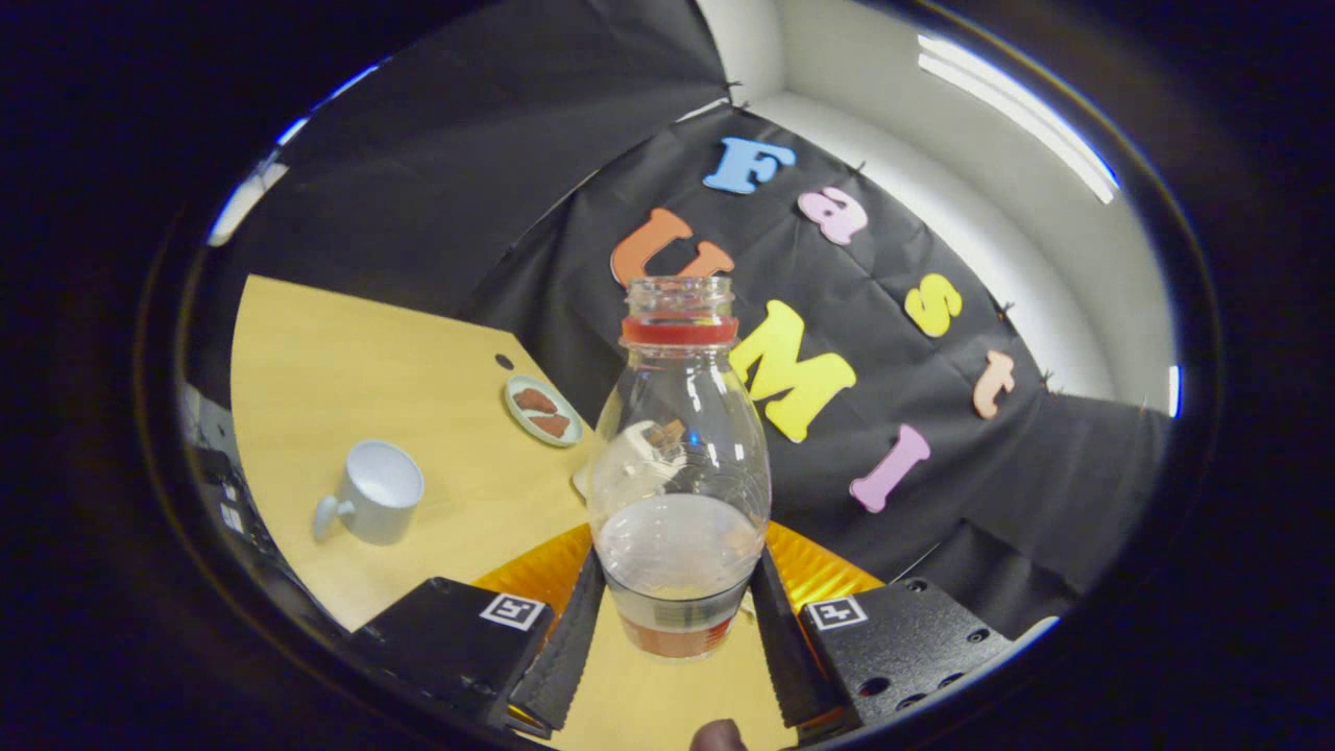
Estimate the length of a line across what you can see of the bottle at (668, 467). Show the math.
True span ≈ 5.3 cm
Edges: (590, 467), (769, 467)
Span in pixels = 769 - 590 = 179 px
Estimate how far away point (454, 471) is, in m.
0.41
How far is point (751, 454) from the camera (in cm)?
9.5
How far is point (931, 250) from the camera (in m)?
0.86
